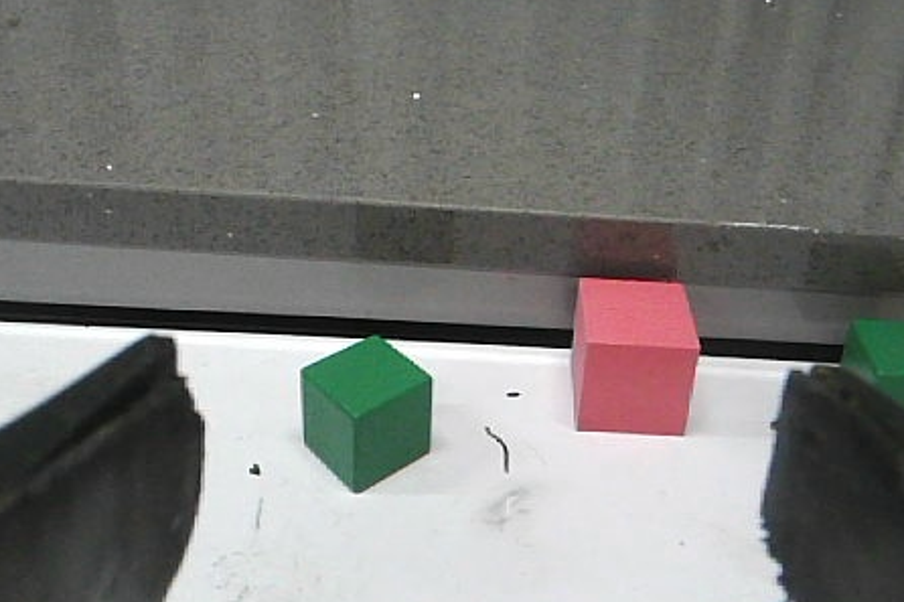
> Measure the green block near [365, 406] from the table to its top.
5 cm
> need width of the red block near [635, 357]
6 cm
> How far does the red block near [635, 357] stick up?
6 cm
